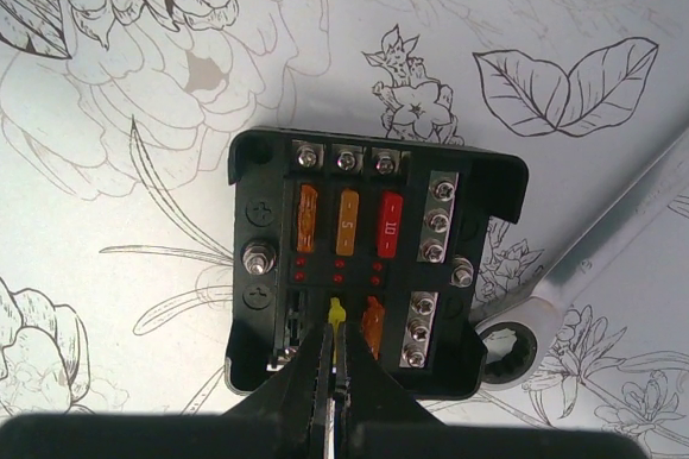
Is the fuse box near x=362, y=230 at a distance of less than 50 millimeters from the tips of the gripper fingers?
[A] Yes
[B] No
A
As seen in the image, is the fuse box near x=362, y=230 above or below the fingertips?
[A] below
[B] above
B
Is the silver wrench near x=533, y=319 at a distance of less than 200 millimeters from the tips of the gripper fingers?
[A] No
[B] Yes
B
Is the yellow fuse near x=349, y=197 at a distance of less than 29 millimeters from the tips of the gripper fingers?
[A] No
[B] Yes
A
